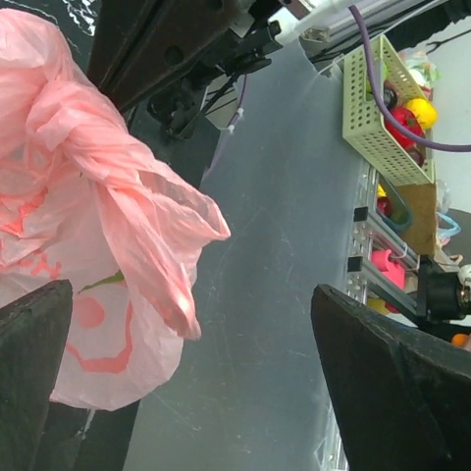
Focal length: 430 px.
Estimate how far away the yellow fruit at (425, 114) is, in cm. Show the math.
True size ≈ 6.9 cm
Opposite edges: (413, 99), (433, 124)
Apparent size = √((433 - 413)² + (124 - 99)²) = 32 px
Distance = focal length × true size / apparent size = 430 × 6.9 / 32 = 92.7 cm
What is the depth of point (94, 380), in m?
0.257
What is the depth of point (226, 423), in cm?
54.5
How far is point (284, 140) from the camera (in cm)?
70.3
